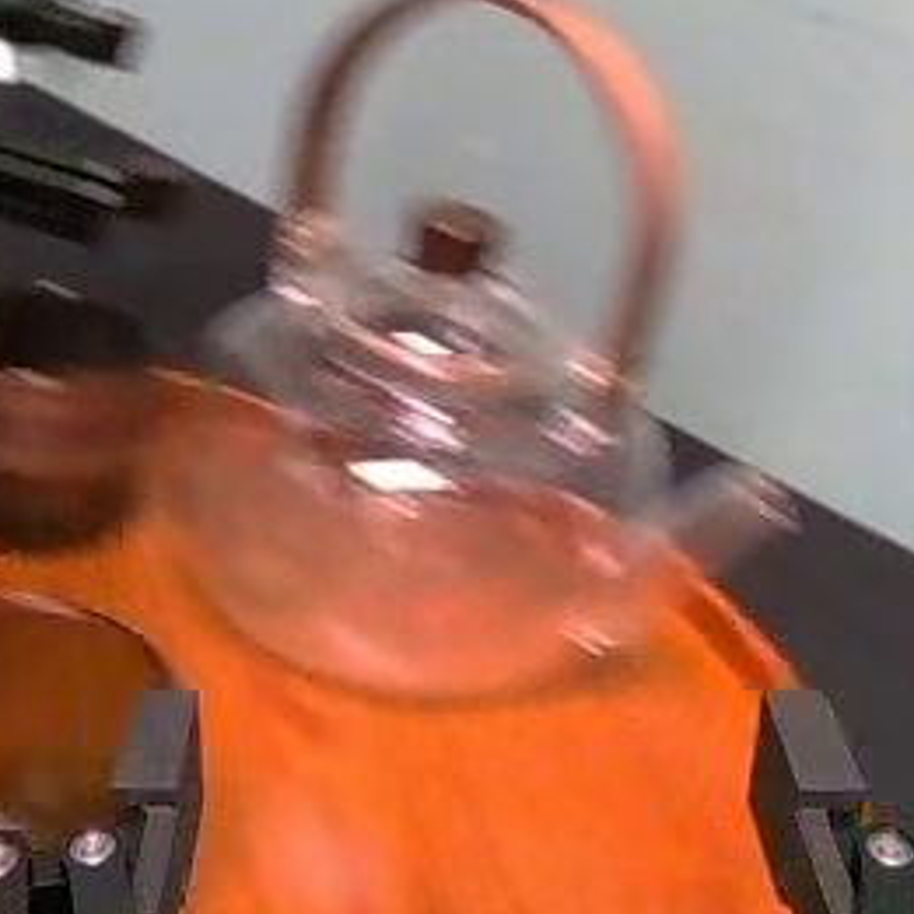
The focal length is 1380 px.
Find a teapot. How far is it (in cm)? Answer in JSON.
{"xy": [418, 492], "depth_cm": 36.3}
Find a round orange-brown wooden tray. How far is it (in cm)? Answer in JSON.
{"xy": [551, 849], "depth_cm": 33.6}
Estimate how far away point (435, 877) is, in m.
0.32
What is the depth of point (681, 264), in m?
0.59
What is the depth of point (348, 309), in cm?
38.9
